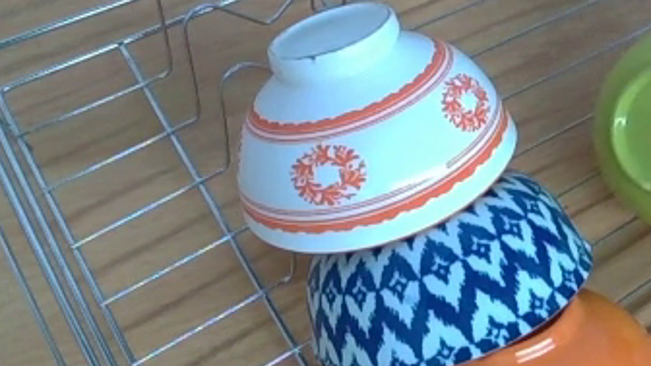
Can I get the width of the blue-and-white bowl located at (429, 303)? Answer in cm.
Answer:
Roughly 4.4 centimetres.
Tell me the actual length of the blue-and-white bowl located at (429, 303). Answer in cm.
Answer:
Roughly 10.3 centimetres.
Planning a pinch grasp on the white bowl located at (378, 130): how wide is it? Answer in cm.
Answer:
Roughly 9.6 centimetres.
